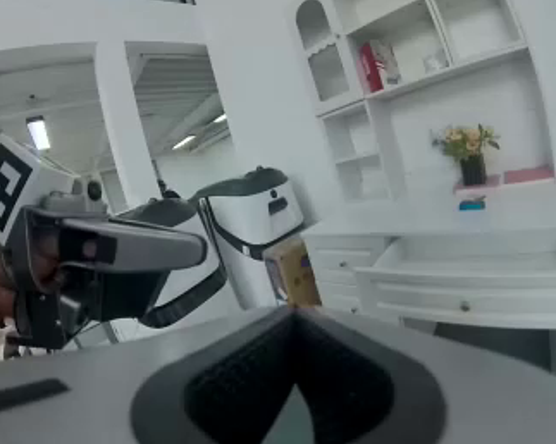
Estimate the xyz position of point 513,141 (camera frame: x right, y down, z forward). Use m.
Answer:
(1.061, -0.330, 0.861)

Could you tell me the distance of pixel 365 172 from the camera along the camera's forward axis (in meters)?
1.464

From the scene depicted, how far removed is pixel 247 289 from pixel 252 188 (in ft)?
1.991

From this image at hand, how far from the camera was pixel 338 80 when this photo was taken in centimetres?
112.0

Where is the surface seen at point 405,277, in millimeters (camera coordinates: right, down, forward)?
(327, 153, 629)

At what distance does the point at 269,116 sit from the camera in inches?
72.61

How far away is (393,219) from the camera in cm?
96.1

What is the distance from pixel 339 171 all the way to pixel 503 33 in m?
1.053

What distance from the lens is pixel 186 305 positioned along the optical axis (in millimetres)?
1153

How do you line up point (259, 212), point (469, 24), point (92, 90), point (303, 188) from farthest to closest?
point (92, 90) > point (303, 188) > point (259, 212) > point (469, 24)

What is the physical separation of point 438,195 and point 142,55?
257.8 cm

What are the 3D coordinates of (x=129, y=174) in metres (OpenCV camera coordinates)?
(-1.058, -0.311, 1.719)

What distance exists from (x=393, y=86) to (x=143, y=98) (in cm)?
333.8

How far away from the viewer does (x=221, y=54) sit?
1.985 m

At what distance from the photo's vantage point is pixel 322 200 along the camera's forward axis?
1.781m

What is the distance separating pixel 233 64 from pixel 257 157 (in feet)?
2.700

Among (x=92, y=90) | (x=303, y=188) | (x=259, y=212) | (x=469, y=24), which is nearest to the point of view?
(x=469, y=24)

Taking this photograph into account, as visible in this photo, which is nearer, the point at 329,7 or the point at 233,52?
the point at 329,7

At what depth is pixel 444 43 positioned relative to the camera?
738 millimetres

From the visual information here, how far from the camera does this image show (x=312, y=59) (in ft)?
3.831

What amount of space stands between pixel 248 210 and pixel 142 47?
174.5cm

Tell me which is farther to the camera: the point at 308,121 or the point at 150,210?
the point at 308,121
